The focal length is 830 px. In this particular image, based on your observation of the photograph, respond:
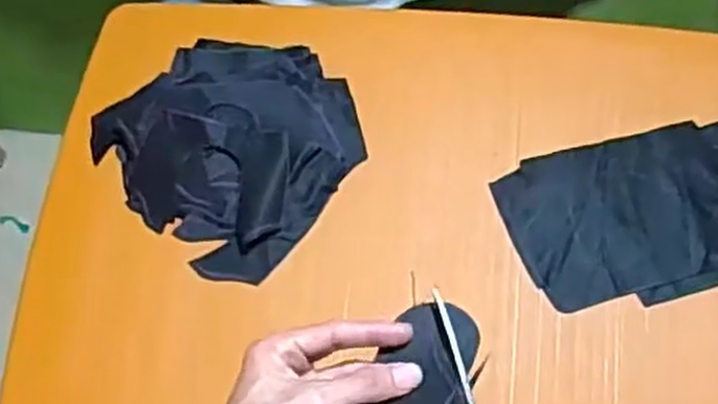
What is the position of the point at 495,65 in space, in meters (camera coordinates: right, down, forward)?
(0.137, -0.136, 0.830)

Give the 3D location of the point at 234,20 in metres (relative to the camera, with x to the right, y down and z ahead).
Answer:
(-0.130, -0.192, 0.899)

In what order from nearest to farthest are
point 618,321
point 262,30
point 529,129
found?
point 618,321
point 529,129
point 262,30

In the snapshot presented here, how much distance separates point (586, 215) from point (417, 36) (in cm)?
25.6

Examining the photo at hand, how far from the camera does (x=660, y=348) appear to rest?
71.5cm

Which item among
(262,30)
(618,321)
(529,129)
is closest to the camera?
(618,321)

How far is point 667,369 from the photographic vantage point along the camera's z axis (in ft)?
2.32

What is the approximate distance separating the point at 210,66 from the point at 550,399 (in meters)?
0.46

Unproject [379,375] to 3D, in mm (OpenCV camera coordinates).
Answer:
(12, 102, 484)

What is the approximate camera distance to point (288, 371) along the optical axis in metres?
0.49

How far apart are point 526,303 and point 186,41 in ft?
1.43

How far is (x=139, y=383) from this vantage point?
0.76 m

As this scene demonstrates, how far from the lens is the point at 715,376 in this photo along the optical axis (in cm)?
70.5

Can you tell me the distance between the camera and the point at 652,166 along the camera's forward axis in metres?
0.77

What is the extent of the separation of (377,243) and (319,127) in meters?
0.12

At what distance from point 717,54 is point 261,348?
550 millimetres

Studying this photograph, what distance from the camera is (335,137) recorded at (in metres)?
0.79

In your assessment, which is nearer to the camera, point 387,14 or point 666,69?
point 666,69

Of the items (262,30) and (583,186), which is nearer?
(583,186)

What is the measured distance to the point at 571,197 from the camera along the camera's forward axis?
76.5 cm

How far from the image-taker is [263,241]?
0.77 meters

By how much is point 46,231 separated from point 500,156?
17.02 inches

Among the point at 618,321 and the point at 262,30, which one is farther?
the point at 262,30
